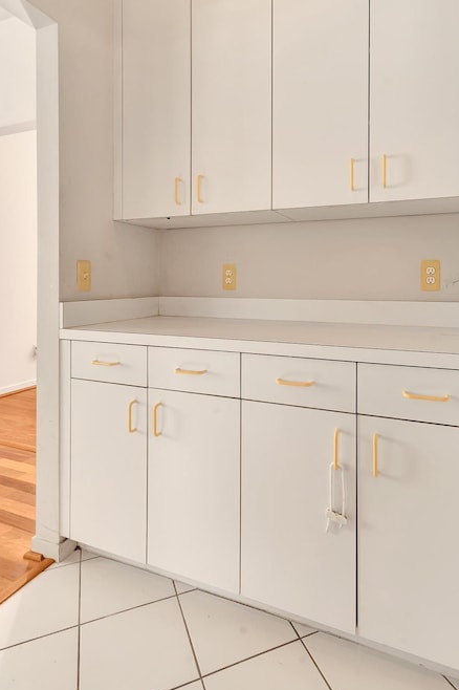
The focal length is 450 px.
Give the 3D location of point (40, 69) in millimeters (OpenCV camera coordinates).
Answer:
(-744, -1086, 1668)

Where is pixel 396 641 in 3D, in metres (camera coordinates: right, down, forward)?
(0.46, 0.80, 1.33)

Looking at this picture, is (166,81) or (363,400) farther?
(166,81)

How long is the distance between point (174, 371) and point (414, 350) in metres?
0.79

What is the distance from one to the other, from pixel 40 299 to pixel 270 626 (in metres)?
1.43

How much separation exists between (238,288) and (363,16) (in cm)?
121

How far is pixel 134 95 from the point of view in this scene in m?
1.88

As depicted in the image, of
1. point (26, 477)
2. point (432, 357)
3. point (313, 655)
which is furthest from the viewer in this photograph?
point (26, 477)

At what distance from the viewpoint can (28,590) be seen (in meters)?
1.74

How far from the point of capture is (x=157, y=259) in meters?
2.34

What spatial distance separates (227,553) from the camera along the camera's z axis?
5.09 feet

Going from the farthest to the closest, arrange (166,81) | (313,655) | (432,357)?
(166,81) > (313,655) > (432,357)

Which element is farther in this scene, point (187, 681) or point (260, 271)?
point (260, 271)

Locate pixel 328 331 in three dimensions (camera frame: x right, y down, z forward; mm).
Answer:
(364, -56, 1627)

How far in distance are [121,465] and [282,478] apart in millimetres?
642

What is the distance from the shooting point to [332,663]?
140cm

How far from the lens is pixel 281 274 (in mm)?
2029

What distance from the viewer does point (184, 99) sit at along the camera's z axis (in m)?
1.77

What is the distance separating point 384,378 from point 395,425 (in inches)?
5.1

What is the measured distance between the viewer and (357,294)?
188 cm

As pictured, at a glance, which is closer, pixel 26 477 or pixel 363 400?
pixel 363 400

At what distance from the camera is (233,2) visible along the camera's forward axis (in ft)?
5.26

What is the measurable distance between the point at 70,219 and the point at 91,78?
0.62 m
